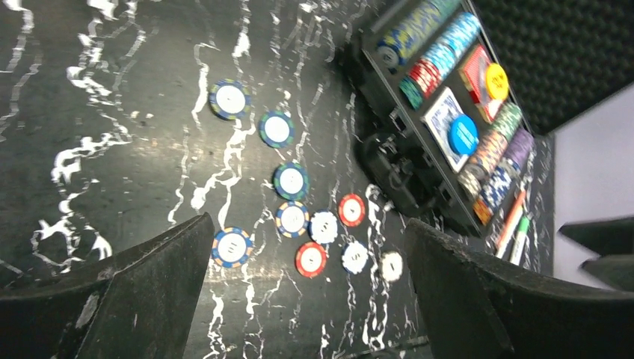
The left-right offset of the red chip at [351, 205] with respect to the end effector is 5.1 centimeters to the right.
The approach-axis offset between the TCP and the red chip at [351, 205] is 15.3 centimeters.
